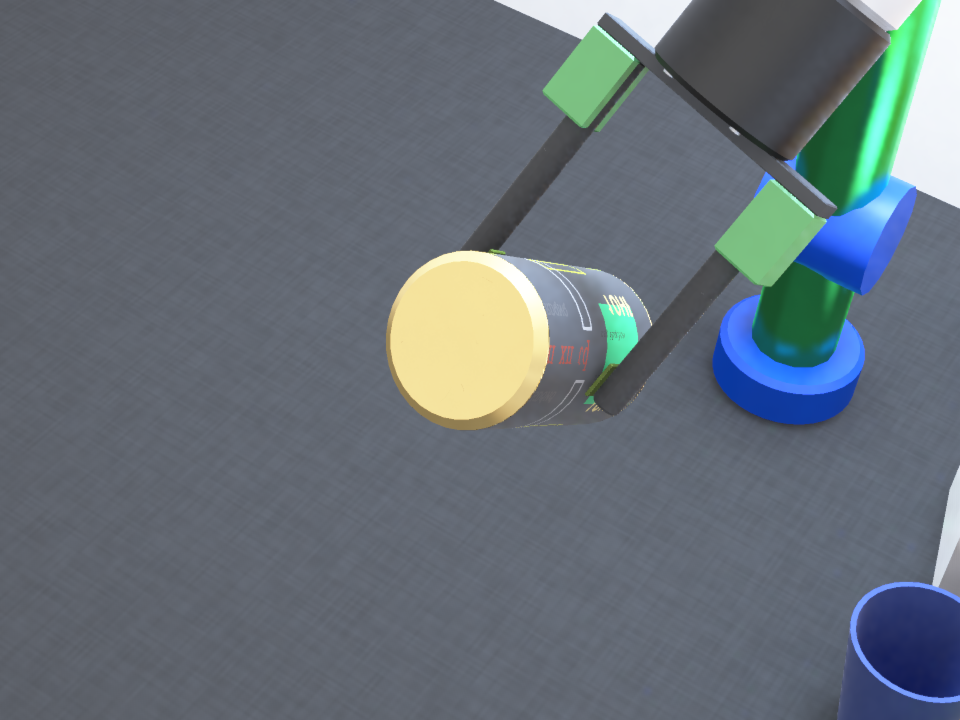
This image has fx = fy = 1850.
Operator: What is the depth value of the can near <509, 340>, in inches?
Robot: 26.3 inches.
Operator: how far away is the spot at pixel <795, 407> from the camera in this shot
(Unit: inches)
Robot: 45.4 inches.
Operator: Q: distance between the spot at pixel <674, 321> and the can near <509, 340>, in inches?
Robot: 2.8 inches.
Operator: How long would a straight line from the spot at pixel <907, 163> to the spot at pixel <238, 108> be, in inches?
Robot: 26.8 inches.
